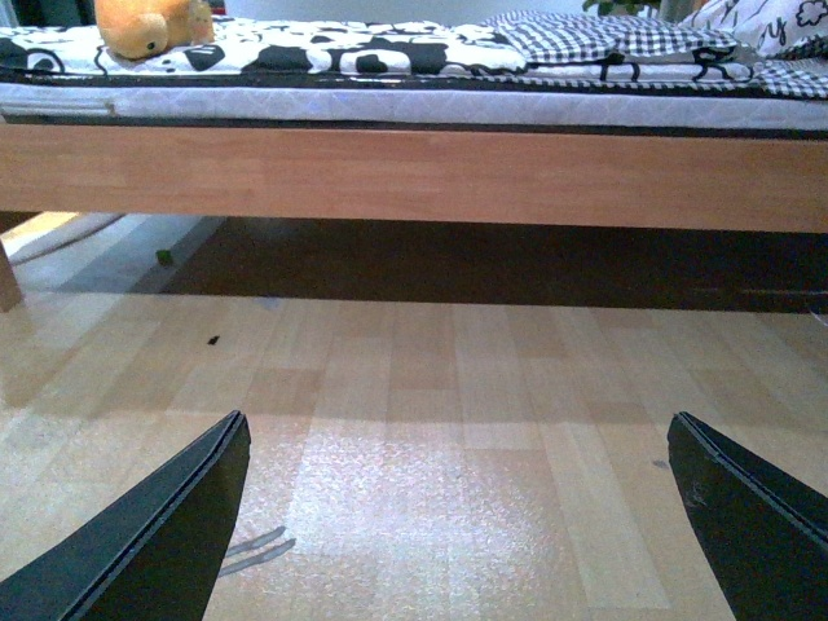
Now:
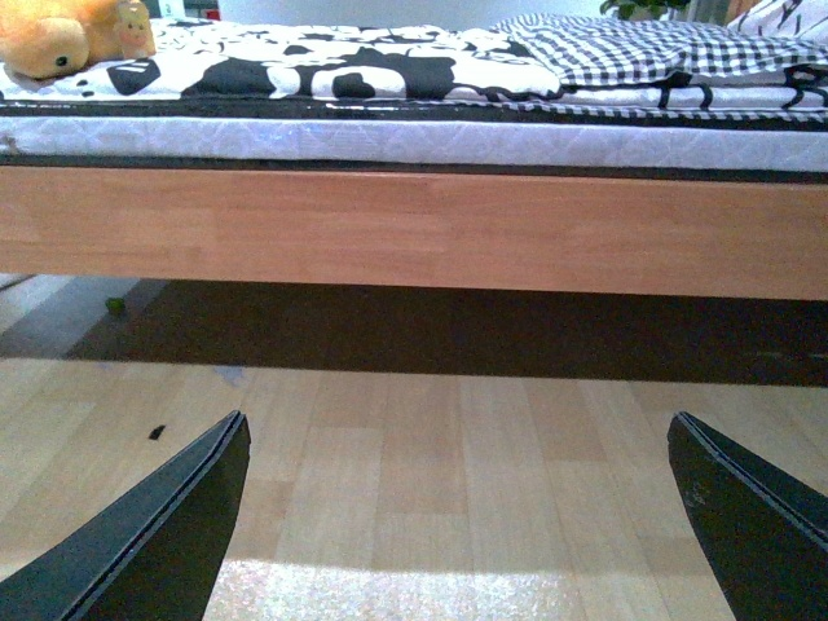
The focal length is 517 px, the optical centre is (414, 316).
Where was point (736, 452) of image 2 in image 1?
on the gripper
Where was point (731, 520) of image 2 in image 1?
on the gripper
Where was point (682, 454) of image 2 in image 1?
on the gripper
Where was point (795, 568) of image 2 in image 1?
on the gripper
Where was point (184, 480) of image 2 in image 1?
on the gripper
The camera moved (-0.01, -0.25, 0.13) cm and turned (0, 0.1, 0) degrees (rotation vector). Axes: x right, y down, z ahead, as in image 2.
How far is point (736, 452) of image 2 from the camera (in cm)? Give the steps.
Match in image 1: it moves with the camera, so can't triangulate
Depth by eye ≈ 8.6 cm
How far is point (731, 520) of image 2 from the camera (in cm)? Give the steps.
Match in image 1: it moves with the camera, so can't triangulate
Depth by eye ≈ 8.3 cm
